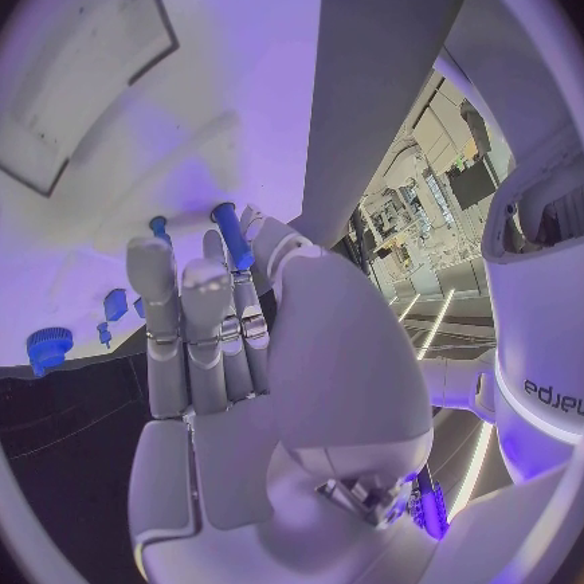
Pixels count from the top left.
[INFO] viewer distance to point (330, 168): 0.188m.
[INFO] the blue peg at pixel (234, 236) distance to camera: 0.118m.
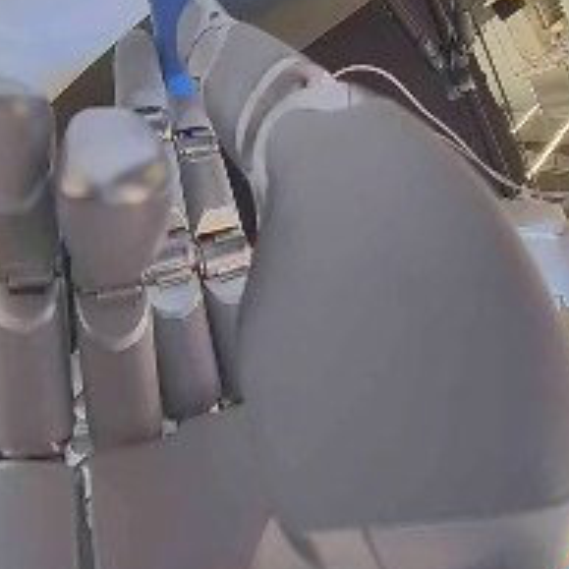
[INFO] viewer distance to point (84, 36): 0.191m.
[INFO] point (532, 39) distance to camera: 2.649m.
